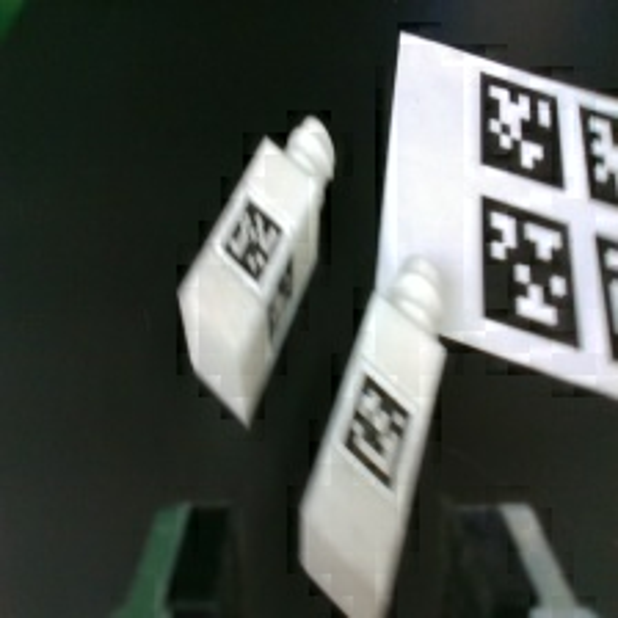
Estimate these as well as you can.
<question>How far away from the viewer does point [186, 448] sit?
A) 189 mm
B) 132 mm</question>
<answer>A)</answer>
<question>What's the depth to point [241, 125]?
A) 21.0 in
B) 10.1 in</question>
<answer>B)</answer>
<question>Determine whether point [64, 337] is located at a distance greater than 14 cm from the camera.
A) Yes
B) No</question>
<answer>A)</answer>
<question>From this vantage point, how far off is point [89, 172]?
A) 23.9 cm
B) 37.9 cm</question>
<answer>A)</answer>
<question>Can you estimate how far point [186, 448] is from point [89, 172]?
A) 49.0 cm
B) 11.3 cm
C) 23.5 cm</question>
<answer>B)</answer>
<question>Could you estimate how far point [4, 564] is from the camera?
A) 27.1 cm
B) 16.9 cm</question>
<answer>B)</answer>
